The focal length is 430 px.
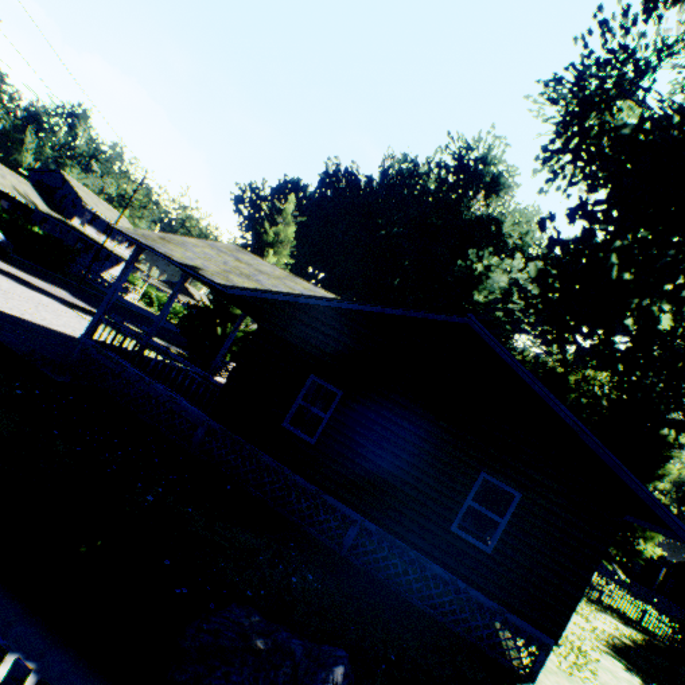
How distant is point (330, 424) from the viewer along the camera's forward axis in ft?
36.8

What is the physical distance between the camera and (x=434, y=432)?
10.6 metres

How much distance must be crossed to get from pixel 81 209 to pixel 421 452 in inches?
2319

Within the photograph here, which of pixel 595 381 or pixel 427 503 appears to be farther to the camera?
pixel 595 381

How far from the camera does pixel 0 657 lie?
2.38 metres

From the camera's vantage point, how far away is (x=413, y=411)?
10846 mm

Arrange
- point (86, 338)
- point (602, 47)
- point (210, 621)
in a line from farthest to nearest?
1. point (602, 47)
2. point (86, 338)
3. point (210, 621)

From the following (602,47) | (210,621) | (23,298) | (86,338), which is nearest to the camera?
(210,621)

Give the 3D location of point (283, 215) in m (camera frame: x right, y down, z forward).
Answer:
(-4.15, -8.85, 31.36)

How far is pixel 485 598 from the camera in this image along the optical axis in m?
9.41

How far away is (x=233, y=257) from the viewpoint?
646 inches

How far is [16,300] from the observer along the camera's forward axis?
19.0m

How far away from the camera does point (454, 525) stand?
9997 millimetres

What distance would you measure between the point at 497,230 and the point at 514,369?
4646 centimetres

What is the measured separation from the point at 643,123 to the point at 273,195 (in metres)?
47.5

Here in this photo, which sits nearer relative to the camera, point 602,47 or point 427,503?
point 427,503

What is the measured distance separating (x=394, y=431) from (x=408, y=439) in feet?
1.29

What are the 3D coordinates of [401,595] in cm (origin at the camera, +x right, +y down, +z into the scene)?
(144, 612, 994)

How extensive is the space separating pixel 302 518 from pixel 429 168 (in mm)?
54805

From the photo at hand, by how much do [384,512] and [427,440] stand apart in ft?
6.80

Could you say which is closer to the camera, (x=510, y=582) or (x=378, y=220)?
(x=510, y=582)

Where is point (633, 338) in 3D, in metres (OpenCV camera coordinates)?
(8.43, -0.09, 12.38)

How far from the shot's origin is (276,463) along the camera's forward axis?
36.6 feet
